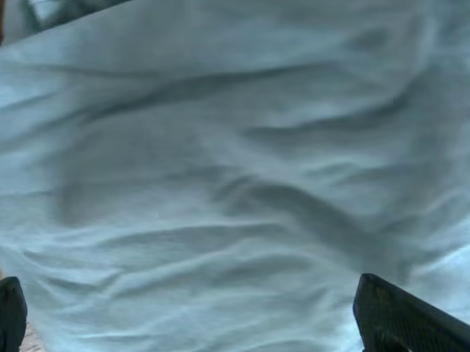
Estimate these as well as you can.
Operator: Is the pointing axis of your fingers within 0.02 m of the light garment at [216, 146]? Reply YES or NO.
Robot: NO
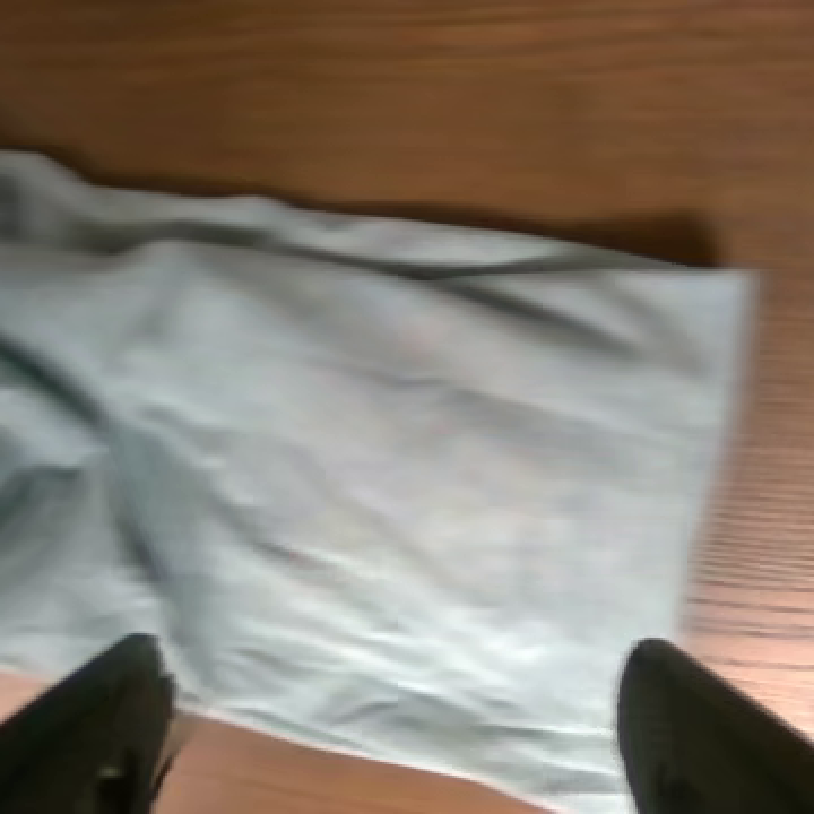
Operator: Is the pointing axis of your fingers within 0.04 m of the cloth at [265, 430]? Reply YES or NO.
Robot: NO
